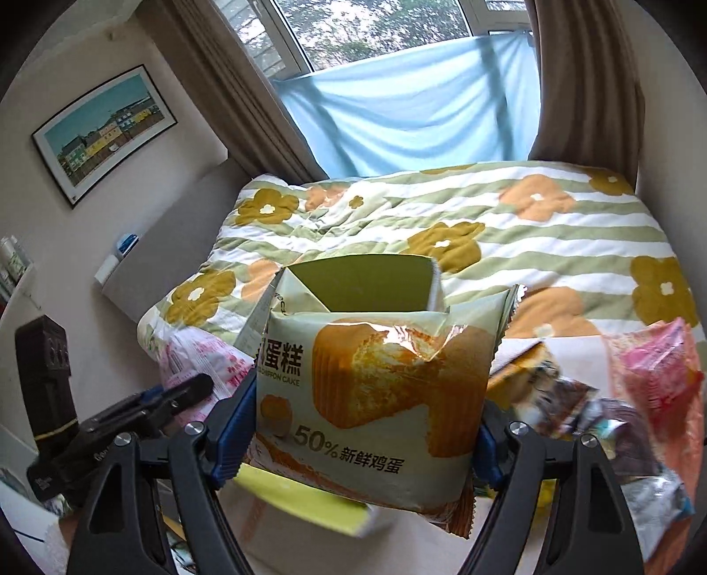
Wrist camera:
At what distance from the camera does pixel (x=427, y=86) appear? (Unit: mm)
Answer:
Depth: 890 mm.
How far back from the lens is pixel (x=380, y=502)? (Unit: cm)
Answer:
7.6 cm, roughly.
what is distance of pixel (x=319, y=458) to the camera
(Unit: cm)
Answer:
It's roughly 8.4 cm from the lens.
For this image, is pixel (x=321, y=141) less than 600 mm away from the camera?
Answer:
No
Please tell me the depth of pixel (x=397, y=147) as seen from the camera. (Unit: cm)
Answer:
Pixel (x=397, y=147) sits about 117.8 cm away.
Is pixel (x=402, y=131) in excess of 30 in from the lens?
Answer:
Yes
